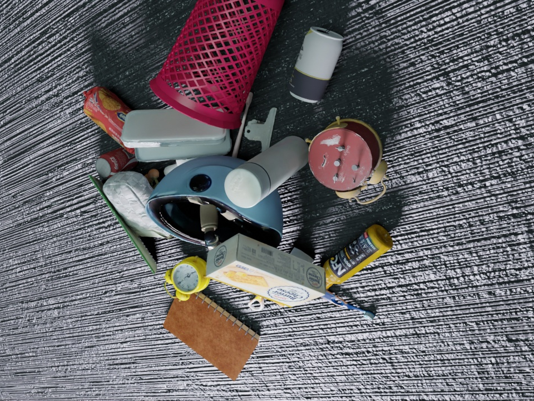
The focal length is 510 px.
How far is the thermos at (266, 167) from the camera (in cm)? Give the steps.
Opposite edges: (229, 199), (304, 140)
Real span across the view ≈ 16.5 cm
Span in the image = √((304 − 229)² + (199 − 140)²) = 95 px
Depth = focal length × real span / span in the image = 510 × 16.5 / 95 = 88.6 cm
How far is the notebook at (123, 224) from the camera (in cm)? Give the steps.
Opposite edges: (91, 175), (156, 271)
Real span across the view ≈ 26.3 cm
Span in the image = √((156 − 91)² + (271 − 175)²) = 116 px
Depth = focal length × real span / span in the image = 510 × 26.3 / 116 = 115.6 cm
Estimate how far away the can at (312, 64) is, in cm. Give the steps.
Opposite edges: (328, 29), (302, 101)
Real span across the view ≈ 12.9 cm
Span in the image = √((328 − 302)² + (101 − 29)²) = 77 px
Depth = focal length × real span / span in the image = 510 × 12.9 / 77 = 85.4 cm
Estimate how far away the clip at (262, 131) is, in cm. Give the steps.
Opposite edges: (271, 107), (263, 151)
Real span across the view ≈ 8.5 cm
Span in the image = √((271 − 263)² + (151 − 107)²) = 45 px
Depth = focal length × real span / span in the image = 510 × 8.5 / 45 = 96.3 cm
